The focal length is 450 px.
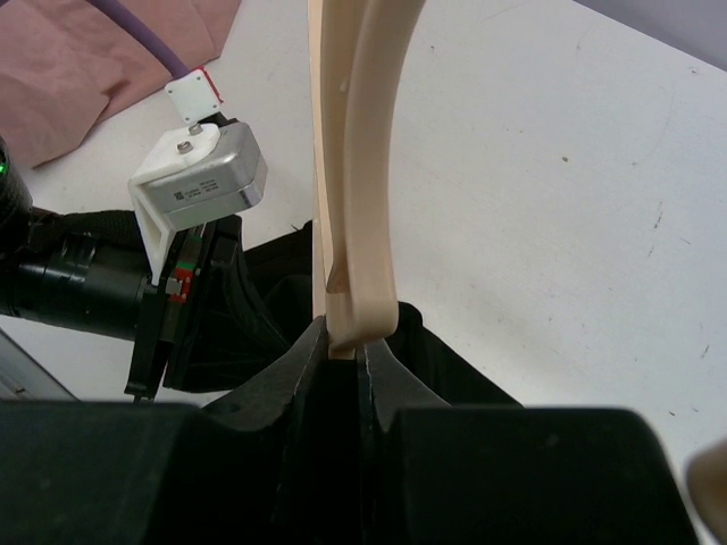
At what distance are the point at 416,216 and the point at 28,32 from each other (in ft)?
1.310

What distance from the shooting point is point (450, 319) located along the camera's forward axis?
41.6 centimetres

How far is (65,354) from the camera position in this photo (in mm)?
409

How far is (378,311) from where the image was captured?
0.093 m

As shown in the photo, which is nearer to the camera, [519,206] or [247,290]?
[247,290]

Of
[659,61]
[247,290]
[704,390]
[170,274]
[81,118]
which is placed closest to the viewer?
[170,274]

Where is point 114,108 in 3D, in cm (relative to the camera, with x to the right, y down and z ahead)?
(-28.1, -19.3, 49.6)

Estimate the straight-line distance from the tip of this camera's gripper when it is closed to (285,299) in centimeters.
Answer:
25.1

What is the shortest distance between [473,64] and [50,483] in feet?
1.894

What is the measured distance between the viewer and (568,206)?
454 mm

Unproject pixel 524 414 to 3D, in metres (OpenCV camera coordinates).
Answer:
(0.012, 0.010, 0.034)

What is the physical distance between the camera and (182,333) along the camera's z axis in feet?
0.726

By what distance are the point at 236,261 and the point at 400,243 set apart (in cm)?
23.1

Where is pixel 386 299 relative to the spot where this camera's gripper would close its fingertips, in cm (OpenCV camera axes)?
(1.1, -1.2, -5.7)

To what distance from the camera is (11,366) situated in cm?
41.0

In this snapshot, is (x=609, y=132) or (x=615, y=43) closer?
(x=609, y=132)

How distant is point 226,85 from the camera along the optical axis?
0.514 meters

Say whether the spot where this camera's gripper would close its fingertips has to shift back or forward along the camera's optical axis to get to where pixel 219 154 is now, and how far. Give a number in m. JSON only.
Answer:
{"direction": "forward", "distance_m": 0.025}

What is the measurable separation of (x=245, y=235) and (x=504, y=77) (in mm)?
346

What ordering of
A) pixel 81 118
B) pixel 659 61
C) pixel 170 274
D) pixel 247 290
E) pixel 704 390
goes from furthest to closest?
pixel 659 61 → pixel 81 118 → pixel 704 390 → pixel 247 290 → pixel 170 274

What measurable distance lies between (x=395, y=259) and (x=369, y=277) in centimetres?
34.9

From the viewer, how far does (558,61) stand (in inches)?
20.42

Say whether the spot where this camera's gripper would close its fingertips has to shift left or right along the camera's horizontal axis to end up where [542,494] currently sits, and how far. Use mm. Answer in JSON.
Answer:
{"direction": "right", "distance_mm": 19}

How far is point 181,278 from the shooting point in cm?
20.8

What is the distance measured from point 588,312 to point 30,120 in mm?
556

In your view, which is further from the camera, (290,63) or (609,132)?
(290,63)

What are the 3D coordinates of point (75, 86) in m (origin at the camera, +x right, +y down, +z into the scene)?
(-0.291, -0.194, 0.443)
